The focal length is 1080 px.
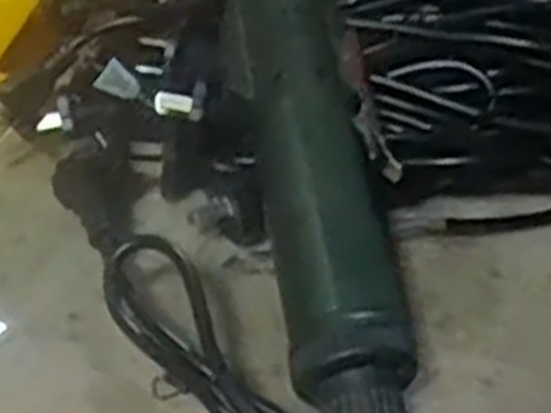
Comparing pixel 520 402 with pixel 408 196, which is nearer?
pixel 520 402

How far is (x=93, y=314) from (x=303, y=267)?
0.10 metres

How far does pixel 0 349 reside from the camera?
1.363 ft

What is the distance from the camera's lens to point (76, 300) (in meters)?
0.43

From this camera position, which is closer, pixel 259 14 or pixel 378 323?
pixel 378 323

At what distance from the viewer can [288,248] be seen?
39.0 centimetres

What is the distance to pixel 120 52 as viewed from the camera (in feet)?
1.56

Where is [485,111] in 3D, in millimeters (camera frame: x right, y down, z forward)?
(87, -40, 455)

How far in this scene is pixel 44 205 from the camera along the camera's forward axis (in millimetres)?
474

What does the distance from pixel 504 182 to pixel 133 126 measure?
0.16 meters

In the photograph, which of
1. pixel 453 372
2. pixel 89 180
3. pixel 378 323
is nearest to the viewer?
pixel 378 323

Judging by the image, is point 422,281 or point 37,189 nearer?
point 422,281

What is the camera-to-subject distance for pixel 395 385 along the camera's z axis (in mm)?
365

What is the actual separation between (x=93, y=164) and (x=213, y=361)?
117mm

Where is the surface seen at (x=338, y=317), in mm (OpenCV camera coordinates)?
(21, 37, 363)

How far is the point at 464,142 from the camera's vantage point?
458 mm

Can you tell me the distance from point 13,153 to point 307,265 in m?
0.18

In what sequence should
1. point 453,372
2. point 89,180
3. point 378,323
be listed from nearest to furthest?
point 378,323
point 453,372
point 89,180

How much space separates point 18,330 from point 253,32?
15.1 cm

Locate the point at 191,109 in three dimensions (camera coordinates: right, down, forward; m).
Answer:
(-0.035, -0.040, 0.446)

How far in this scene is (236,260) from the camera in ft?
1.44

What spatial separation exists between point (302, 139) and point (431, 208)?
0.08m

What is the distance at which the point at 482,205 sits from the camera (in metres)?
0.46
